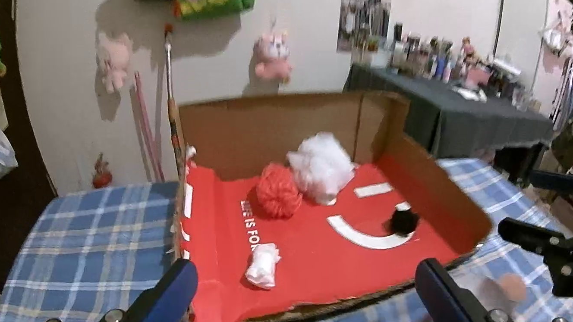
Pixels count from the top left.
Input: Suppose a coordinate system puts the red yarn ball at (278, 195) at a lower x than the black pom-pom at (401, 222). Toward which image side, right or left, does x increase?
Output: Right
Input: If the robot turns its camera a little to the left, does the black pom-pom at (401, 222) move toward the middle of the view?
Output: No
